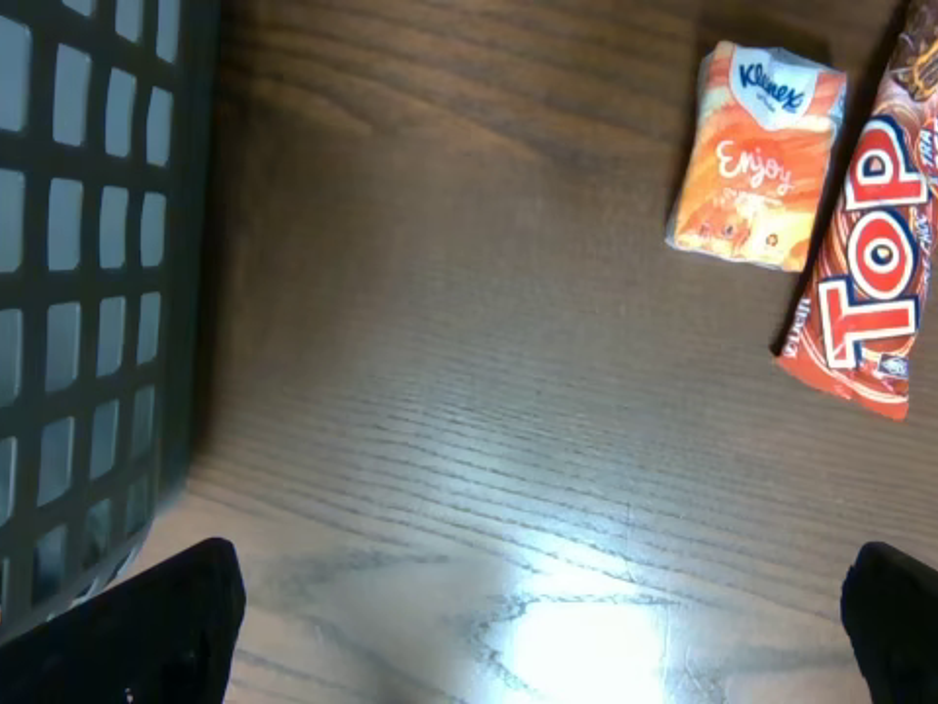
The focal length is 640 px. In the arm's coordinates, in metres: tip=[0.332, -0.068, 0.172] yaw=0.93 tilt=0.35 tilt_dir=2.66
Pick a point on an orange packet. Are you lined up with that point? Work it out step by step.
Orange packet: pixel (770, 94)
Where the gripper would land: (561, 383)
Gap right in the picture: about 0.075 m
Gap up in the picture: about 0.111 m
Picture right, in the arm's axes = (cos(yaw), sin(yaw)) = (cos(0.93), sin(0.93)) = (0.598, 0.802)
Picture up, in the arm's axes = (-sin(yaw), cos(yaw)) = (-0.802, 0.598)
Move = gap right * picture right + gap up * picture up = 0.075 * (0.598, 0.802) + 0.111 * (-0.802, 0.598) = (-0.044, 0.127) m
Target = tip + move = (0.332, -0.068) + (-0.044, 0.127) = (0.288, 0.059) m
Length of the move = sqrt((-0.044)^2 + 0.127^2) = 0.134 m
Lined up (within 0.02 m)? 0.134 >= 0.02, so no
